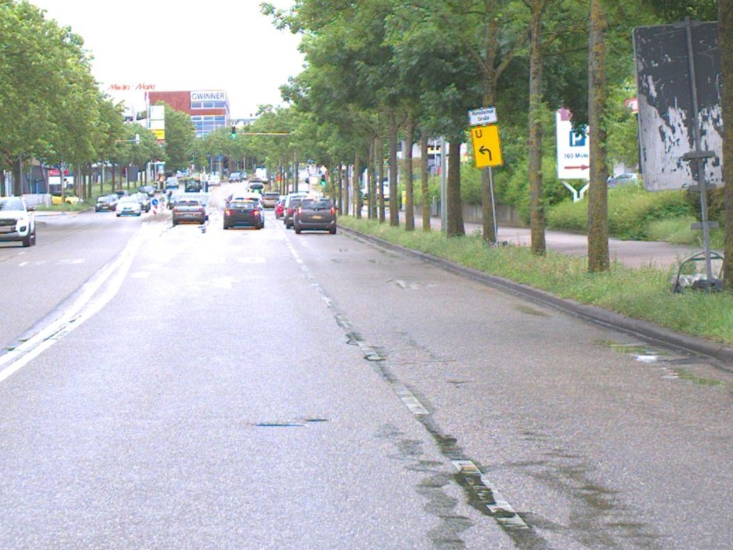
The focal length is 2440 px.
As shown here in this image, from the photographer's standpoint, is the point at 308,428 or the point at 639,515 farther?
the point at 308,428

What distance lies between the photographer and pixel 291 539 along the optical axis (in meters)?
10.9

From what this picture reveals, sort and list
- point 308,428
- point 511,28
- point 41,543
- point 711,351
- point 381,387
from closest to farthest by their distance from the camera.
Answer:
point 41,543 < point 308,428 < point 381,387 < point 711,351 < point 511,28

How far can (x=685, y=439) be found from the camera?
15.8m

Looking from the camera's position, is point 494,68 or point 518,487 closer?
point 518,487

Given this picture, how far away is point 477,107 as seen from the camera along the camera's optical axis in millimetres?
62296

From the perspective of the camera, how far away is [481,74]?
62.4 meters

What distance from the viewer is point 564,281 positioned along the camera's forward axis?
39.2 meters

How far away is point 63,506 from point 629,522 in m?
2.74

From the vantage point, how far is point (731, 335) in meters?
24.7

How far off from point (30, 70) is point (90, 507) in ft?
218

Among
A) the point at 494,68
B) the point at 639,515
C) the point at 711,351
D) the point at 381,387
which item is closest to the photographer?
the point at 639,515

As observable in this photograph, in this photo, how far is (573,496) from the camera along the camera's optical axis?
12574 mm

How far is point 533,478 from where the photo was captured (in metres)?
13.3

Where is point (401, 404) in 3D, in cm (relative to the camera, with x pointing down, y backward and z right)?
(94, -1794, 26)

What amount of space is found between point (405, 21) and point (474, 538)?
53.8 metres

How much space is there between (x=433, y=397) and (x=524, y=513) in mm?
6803

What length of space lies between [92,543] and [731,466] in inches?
185

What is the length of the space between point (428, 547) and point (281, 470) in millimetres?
2777

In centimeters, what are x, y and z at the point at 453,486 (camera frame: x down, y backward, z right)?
(109, -1265, 45)

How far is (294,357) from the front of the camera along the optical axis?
23.1 meters

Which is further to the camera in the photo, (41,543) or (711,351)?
(711,351)

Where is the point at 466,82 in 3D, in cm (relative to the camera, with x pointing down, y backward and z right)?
(-488, -6245, 254)
